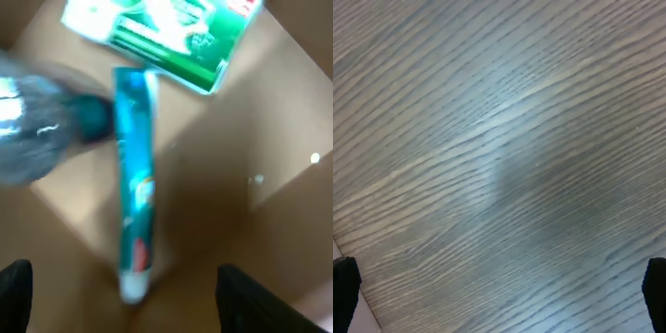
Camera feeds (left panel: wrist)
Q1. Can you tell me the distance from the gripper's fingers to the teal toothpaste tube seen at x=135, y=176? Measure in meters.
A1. Distance is 0.080 m.

